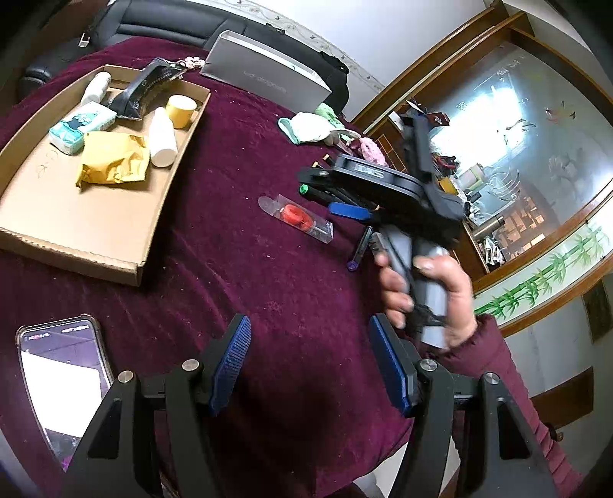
Work out which of the white bottle at pixel (163, 138) and the spot at pixel (149, 322) is closer to the camera.
The spot at pixel (149, 322).
closest to cam between the grey box at pixel (264, 78) and the spot at pixel (365, 404)?
The spot at pixel (365, 404).
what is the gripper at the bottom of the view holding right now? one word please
nothing
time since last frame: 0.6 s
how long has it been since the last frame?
0.6 s
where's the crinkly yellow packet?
in the cardboard tray
Is the maroon tablecloth at pixel (229, 249) nearer than 40 cm to the camera or not?
Yep.
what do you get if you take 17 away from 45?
28
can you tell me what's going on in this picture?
a table covered in dark cloth holds a cardboard tray of small items, a phone and some other bits, while someone's hand holds a second black and grey gripper device over it.
